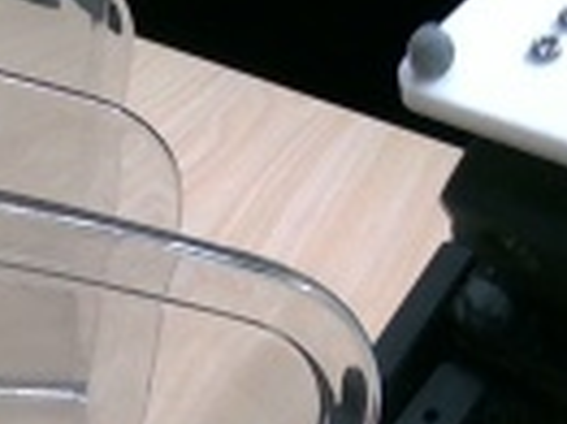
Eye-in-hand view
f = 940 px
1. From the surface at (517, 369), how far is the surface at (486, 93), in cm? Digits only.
4.6
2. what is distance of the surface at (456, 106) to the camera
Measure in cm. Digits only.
13.7
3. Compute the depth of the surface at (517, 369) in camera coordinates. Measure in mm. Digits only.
154
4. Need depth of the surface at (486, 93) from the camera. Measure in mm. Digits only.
137
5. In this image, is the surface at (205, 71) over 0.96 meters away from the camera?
no
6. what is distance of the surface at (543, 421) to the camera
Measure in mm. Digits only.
154
